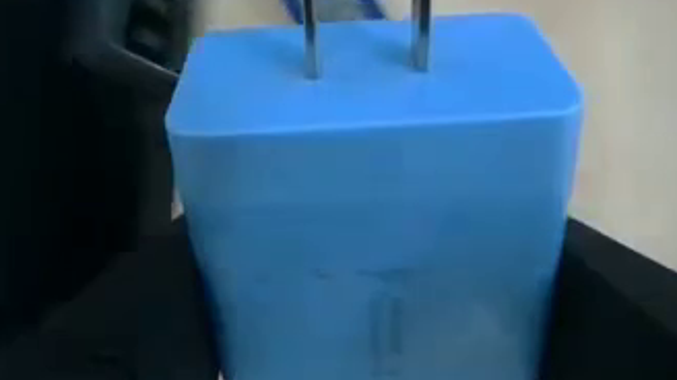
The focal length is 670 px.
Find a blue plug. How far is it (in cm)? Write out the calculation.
Location: (370, 205)
Opposite edges: (189, 232), (575, 154)
Size in the image = sqrt((575 - 189)^2 + (232 - 154)^2) = 394 px
True size ≈ 4.6 cm
Distance from the camera = focal length * true size / size in the image = 670 * 4.6 / 394 = 7.8 cm
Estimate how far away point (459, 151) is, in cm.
7.5
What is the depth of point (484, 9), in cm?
26.6
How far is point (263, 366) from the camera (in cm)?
9.1
